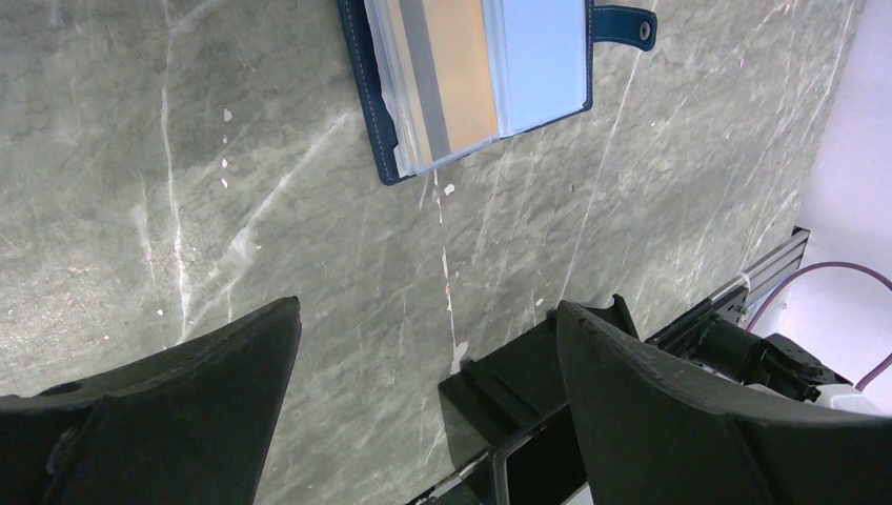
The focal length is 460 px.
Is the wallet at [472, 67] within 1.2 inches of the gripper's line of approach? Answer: Yes.
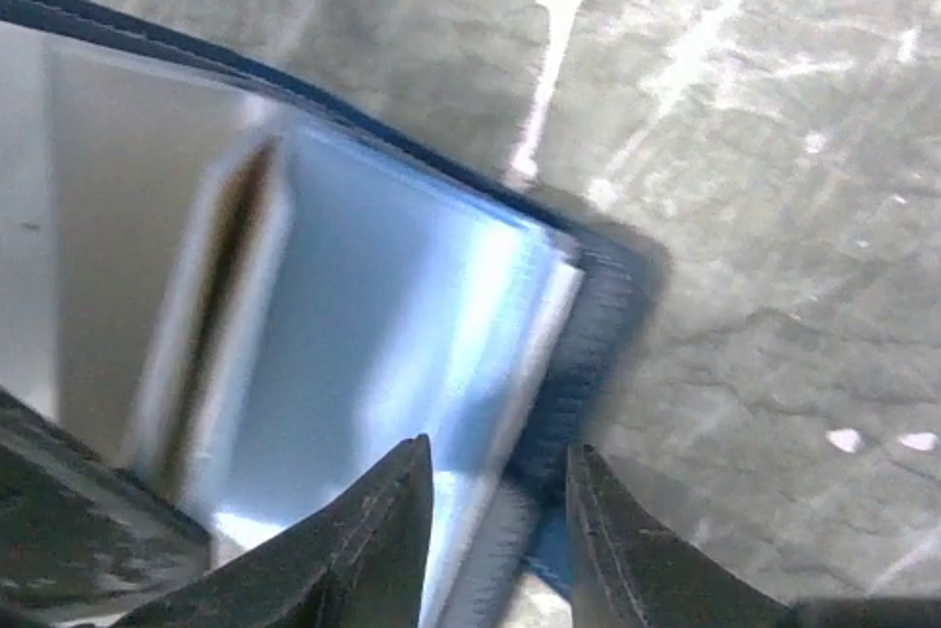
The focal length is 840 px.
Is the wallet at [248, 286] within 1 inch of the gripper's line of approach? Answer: No.
